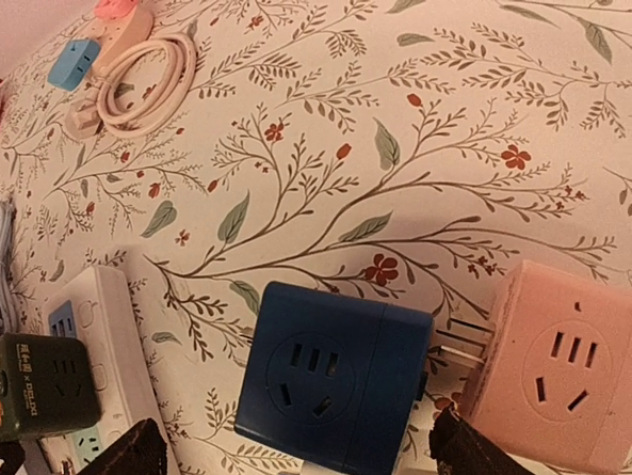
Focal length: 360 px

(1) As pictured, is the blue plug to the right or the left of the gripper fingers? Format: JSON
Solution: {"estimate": "left"}
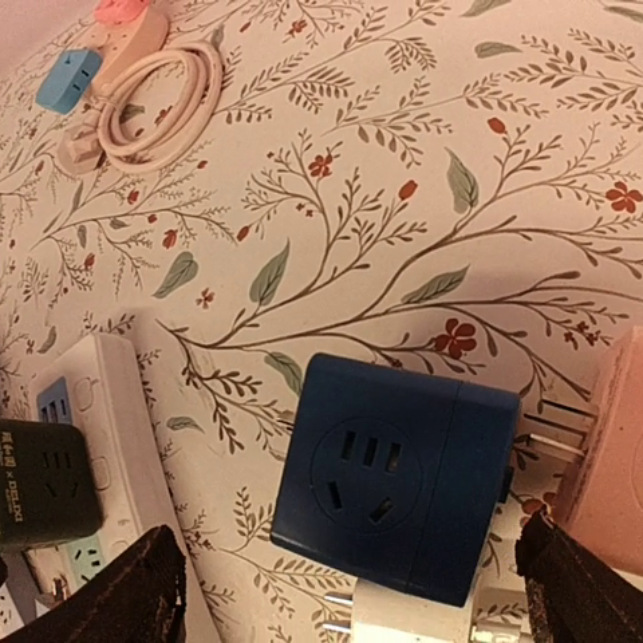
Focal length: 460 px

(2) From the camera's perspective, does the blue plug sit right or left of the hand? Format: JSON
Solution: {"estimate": "left"}
